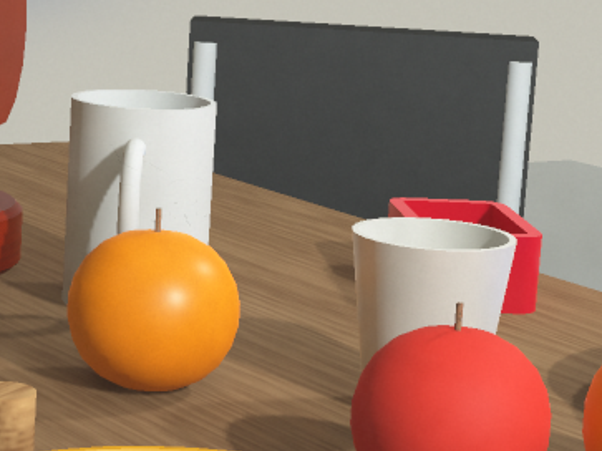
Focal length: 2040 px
The range from the camera to the mug seen at x=136, y=168 is 96.4 centimeters.
The photo places the point at x=423, y=183 at a depth of 249.3 centimeters.
In this image, the depth of the point at x=158, y=115 is roughly 99.0 centimeters.
Of the point at x=199, y=73 and the point at x=171, y=261, the camera is closer to the point at x=171, y=261.
Out of the point at x=286, y=436 and the point at x=436, y=138, closest to the camera is the point at x=286, y=436.
In camera coordinates, the point at x=40, y=431 has a depth of 81.4 centimeters.
The distance of the point at x=40, y=431 from the mug seen at x=136, y=168 is about 18.8 centimeters.
